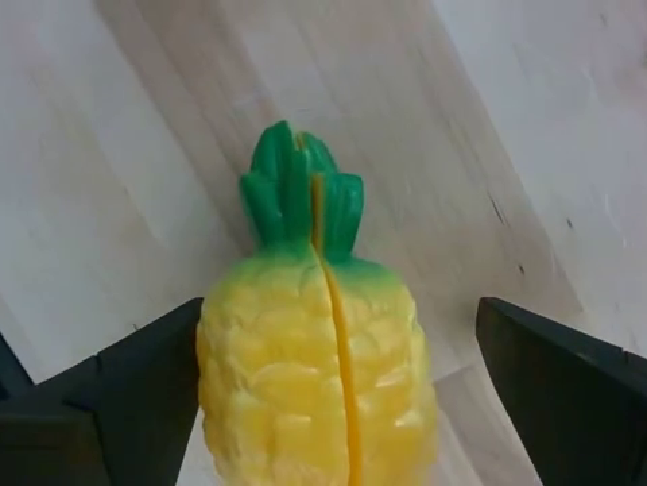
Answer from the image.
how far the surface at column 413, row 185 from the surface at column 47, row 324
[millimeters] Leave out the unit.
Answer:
104
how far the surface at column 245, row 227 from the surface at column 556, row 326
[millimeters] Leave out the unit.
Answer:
73
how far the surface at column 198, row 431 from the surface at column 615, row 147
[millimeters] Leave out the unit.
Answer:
128
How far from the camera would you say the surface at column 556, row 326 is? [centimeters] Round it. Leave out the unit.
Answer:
9
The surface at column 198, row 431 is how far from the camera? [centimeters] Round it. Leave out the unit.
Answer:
12
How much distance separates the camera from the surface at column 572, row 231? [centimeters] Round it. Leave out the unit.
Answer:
11
